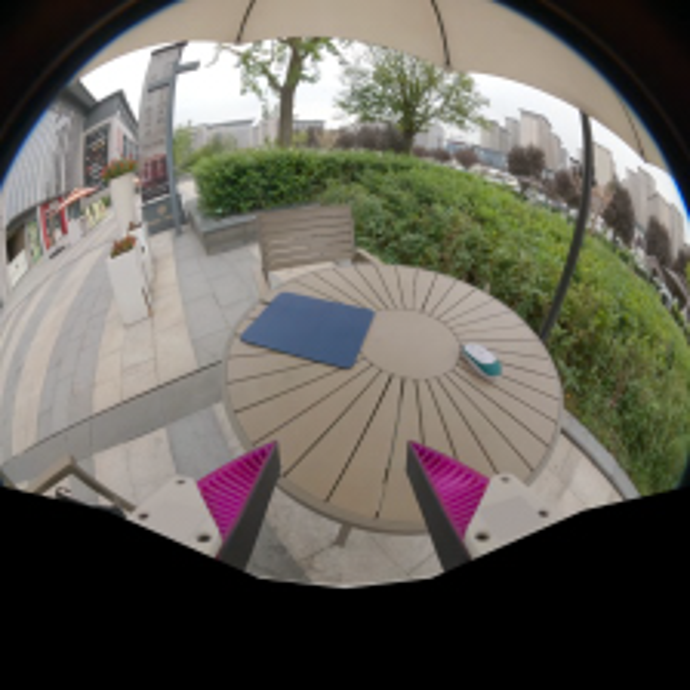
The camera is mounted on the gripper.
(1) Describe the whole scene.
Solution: A round slatted table stands outdoors under a pale umbrella, with a dark blue mat and a small teal and white object, possibly a computer mouse, on top. A slatted chair sits on the far side, and the gripper's two magenta-lined fingers reach in from the bottom. Behind the table are green hedges, trees and tall buildings, with a paved walkway, white planters and shopfronts on the left.
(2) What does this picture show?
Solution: It shows a gripper with magenta-lined fingers in front of a round outdoor table that holds a dark blue mat and a small teal and white object, with hedges and buildings beyond.
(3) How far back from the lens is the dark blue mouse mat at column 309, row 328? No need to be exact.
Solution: 0.6 m.
